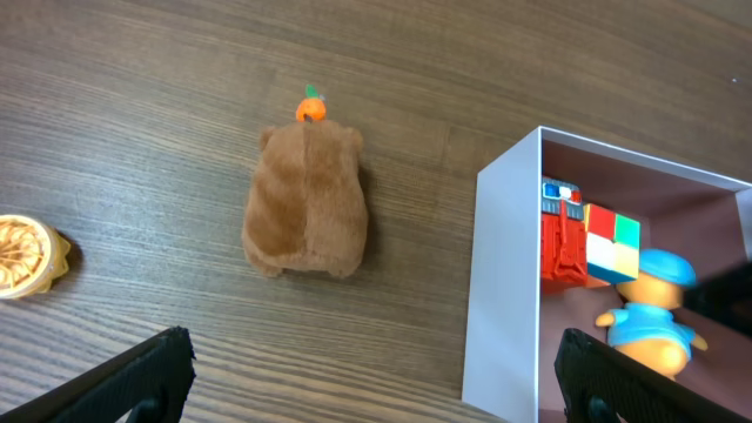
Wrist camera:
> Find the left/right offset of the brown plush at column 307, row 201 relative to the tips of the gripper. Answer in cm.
3.9 cm left
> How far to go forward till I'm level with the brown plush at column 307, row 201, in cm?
12.5 cm
